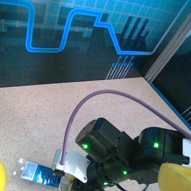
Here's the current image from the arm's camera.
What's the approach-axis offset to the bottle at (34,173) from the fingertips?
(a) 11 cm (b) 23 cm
b

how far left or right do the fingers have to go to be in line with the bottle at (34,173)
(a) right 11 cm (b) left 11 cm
b

